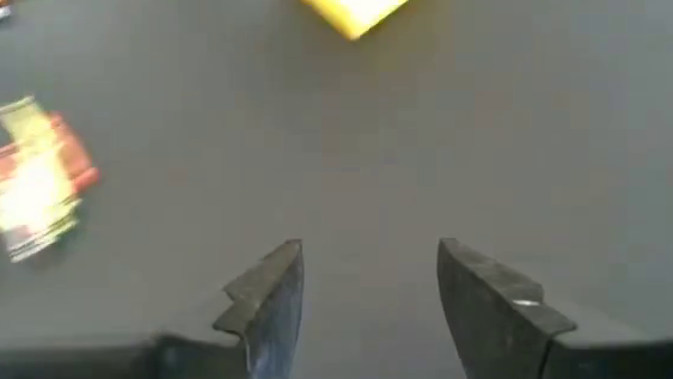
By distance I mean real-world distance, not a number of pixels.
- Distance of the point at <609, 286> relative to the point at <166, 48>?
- Approx. 387 millimeters
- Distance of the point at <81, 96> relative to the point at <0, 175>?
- Approx. 99 millimeters
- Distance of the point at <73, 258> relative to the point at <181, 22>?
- Approx. 229 millimeters
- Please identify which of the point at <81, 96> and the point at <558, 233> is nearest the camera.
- The point at <558, 233>
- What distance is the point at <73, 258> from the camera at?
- Approx. 297 millimeters
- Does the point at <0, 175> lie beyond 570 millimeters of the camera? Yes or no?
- No
